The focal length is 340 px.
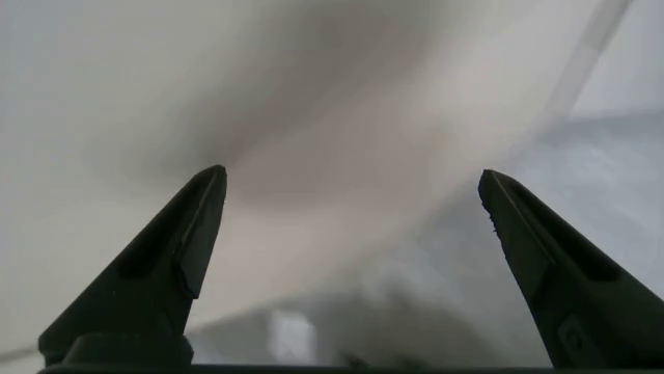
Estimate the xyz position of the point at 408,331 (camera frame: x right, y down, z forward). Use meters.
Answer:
(0.158, 0.294, 0.688)

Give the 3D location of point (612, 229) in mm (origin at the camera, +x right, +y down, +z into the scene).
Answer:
(472, 69, 561)

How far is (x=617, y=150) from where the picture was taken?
55.1 cm

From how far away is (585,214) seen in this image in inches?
22.64

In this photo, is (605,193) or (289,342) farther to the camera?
(289,342)

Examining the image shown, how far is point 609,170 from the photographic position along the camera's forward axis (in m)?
0.560

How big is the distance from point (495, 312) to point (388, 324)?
0.210m

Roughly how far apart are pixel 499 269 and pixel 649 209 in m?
0.248

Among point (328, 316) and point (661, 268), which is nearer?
point (661, 268)

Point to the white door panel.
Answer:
(342,135)

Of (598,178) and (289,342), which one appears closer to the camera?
(598,178)

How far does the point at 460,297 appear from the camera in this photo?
64.8 cm

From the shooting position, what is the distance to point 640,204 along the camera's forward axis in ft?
1.793

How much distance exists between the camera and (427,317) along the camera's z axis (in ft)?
2.204

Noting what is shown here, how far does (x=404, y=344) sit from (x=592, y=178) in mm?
463

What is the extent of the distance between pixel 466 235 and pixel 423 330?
0.689 ft

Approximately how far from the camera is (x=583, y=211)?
57.6 cm

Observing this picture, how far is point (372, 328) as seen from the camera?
72.2 centimetres
